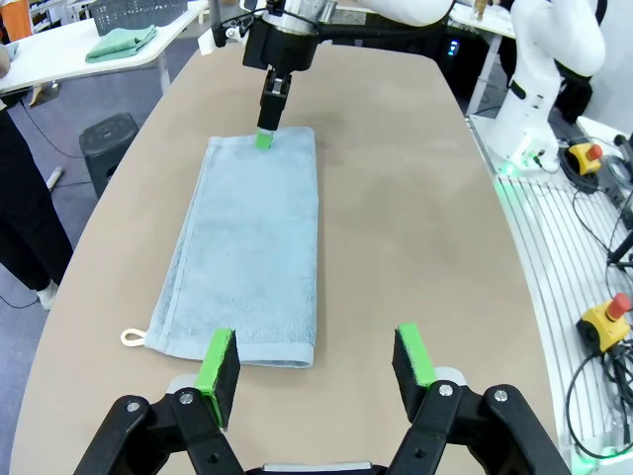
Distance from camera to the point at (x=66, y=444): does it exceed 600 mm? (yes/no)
No.
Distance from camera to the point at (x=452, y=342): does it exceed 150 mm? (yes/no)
Yes.
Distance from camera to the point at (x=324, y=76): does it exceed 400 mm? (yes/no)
Yes.
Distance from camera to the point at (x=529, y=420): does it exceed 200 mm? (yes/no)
No.
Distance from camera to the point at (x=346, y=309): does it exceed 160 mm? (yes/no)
Yes.
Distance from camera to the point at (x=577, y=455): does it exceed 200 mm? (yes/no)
Yes.
